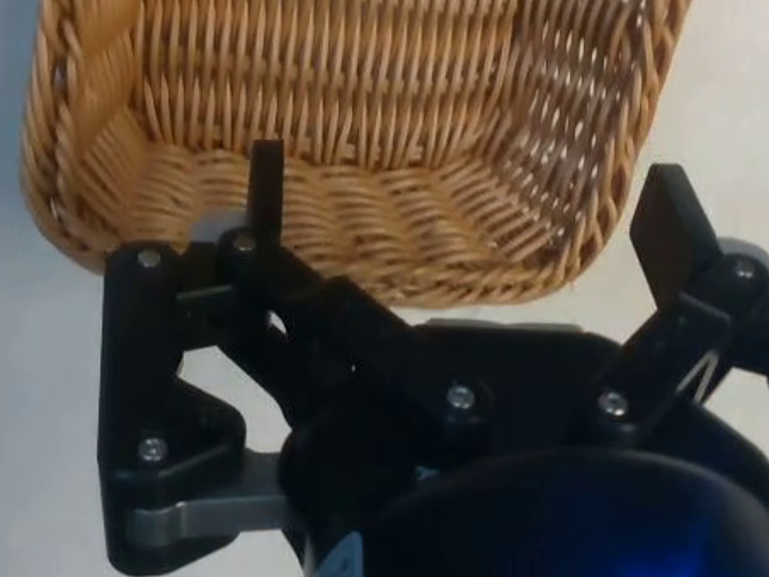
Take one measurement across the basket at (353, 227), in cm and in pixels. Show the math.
Real size ≈ 19.2 cm
Opposite edges: (26, 102), (657, 102)
Size in pixels = 657 - 26 = 631 px
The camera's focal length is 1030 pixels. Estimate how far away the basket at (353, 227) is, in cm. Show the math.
Depth = focal length · real size / size in pixels = 1030 · 19.2 / 631 = 31.3 cm
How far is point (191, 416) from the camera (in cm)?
14.8
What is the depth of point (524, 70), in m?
0.358
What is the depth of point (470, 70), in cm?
35.9
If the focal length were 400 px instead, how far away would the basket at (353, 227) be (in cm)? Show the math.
Depth = focal length · real size / size in pixels = 400 · 19.2 / 631 = 12.2 cm
